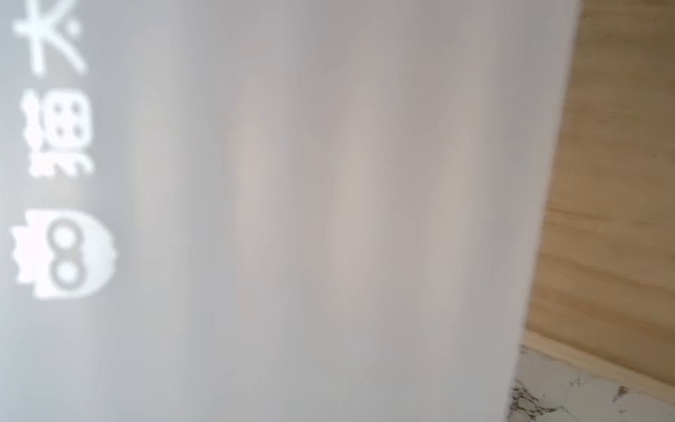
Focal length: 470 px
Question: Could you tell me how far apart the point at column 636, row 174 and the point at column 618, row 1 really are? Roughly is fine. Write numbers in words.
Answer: Eleven centimetres.

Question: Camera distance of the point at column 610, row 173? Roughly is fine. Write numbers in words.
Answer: Twenty-five centimetres.

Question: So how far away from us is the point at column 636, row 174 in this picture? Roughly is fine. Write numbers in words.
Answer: Twenty-five centimetres.

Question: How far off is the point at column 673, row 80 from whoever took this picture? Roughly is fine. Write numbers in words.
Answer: Twenty-seven centimetres.

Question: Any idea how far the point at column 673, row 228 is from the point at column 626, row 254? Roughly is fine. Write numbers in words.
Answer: Two centimetres.

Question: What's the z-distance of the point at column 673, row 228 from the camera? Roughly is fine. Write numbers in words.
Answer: Twenty-three centimetres.

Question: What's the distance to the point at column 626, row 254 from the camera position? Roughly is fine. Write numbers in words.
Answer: Twenty-two centimetres.

